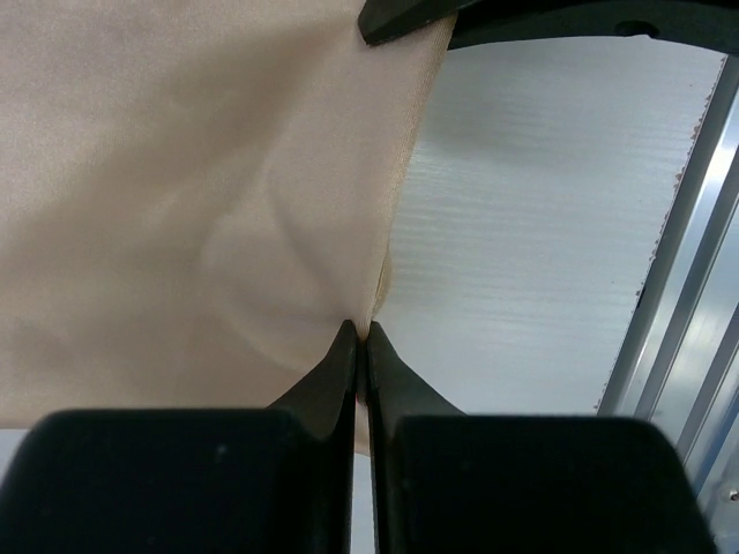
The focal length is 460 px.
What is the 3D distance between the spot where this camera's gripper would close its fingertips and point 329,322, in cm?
4.2

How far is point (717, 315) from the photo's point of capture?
208 mm

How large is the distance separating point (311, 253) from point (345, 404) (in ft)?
0.33

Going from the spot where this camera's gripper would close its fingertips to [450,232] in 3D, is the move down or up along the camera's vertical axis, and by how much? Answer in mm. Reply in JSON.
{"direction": "up", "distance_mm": 37}

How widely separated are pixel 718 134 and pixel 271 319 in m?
0.20

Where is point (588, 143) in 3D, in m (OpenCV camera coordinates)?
(0.086, -0.054, 0.177)

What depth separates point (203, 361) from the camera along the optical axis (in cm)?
19.1

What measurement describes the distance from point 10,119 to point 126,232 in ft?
0.17

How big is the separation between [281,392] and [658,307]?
0.570 feet

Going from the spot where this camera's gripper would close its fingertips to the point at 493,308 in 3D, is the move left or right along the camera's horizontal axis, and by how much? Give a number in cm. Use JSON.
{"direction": "right", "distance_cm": 5.7}

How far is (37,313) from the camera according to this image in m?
0.18

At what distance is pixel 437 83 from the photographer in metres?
0.17

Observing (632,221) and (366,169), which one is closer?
(366,169)

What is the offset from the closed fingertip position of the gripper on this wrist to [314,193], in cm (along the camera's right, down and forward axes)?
(-1.7, -5.0, 1.9)

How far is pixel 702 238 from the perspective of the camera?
0.19m

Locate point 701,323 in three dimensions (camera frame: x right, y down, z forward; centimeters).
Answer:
(15.4, 2.1, 20.9)

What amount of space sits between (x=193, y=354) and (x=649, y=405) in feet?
0.72

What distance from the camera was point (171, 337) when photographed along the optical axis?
0.19 m

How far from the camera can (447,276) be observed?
192mm

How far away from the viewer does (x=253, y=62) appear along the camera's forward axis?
0.15m

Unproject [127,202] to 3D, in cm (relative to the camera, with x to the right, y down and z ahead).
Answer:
(-9.0, -2.9, 16.7)

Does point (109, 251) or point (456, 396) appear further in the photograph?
point (456, 396)

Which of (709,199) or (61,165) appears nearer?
(61,165)

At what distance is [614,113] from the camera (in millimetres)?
174

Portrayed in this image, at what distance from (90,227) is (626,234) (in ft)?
0.71
